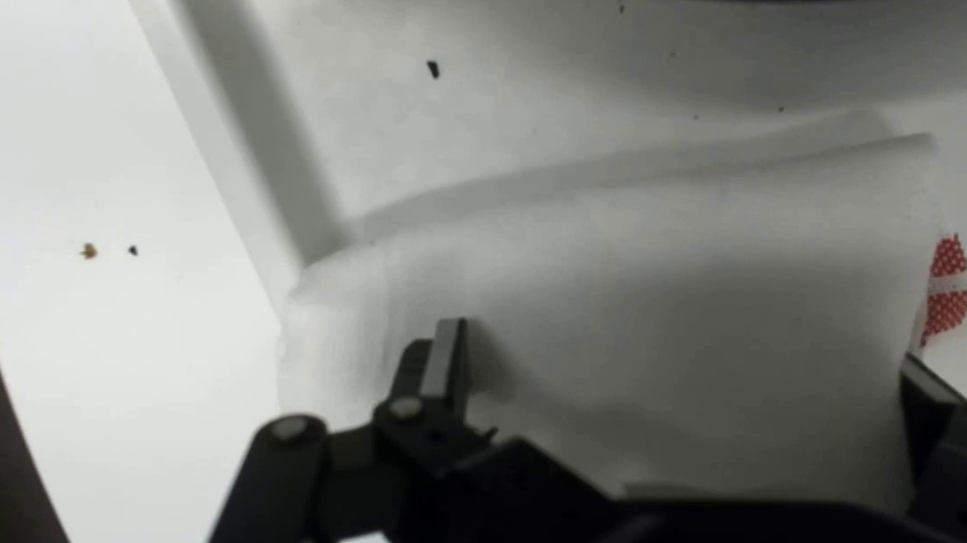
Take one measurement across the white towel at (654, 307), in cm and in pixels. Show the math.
Real size ≈ 14.8 cm
Edges: (299, 286), (914, 323)
Apparent size = √((914 - 299)² + (323 - 286)²) = 616 px
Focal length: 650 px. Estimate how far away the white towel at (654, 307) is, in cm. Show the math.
Depth = focal length × real size / apparent size = 650 × 14.8 / 616 = 15.6 cm
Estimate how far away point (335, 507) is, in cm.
10.8
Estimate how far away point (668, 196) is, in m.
0.153
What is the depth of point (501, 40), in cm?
17.2
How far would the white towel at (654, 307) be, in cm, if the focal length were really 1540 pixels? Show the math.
Depth = focal length × real size / apparent size = 1540 × 14.8 / 616 = 37.0 cm
